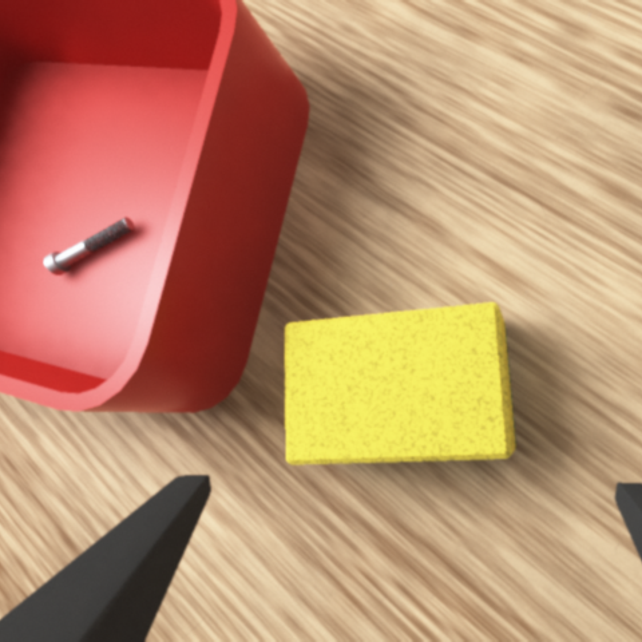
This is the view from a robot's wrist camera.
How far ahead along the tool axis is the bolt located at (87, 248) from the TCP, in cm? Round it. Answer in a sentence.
The forward offset of the bolt located at (87, 248) from the gripper's fingertips along the tool axis is 19 cm.
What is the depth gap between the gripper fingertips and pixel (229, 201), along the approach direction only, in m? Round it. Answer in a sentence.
The remaining forward travel before the fingers are even with pixel (229, 201) is 0.14 m.
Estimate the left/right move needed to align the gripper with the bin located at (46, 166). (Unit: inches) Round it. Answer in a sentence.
The side-to-side move that centers the gripper on the bin located at (46, 166) is 9 in to the left.
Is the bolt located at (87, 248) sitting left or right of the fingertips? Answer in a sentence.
To grasp the bolt located at (87, 248), the jaws have to slide left.
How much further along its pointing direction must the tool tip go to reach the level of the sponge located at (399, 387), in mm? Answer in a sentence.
The gripper's remaining advance to be level with the sponge located at (399, 387) is 95 mm.
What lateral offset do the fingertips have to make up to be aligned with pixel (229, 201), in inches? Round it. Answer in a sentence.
The left/right gap between the gripper fingers and pixel (229, 201) measures 3 in to the left.
